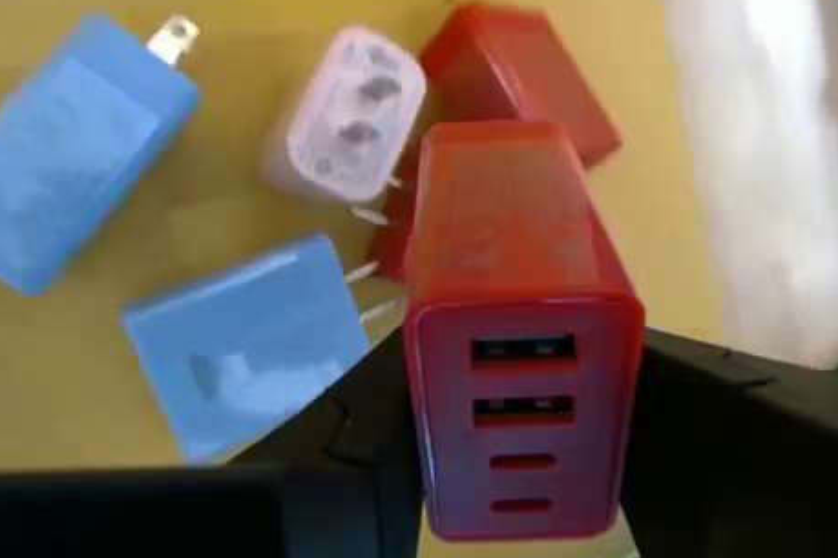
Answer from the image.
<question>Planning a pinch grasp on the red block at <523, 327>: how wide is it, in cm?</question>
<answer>2.8cm</answer>
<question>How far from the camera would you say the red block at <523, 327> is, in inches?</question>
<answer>2.7in</answer>
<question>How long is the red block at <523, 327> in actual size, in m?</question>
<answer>0.068m</answer>
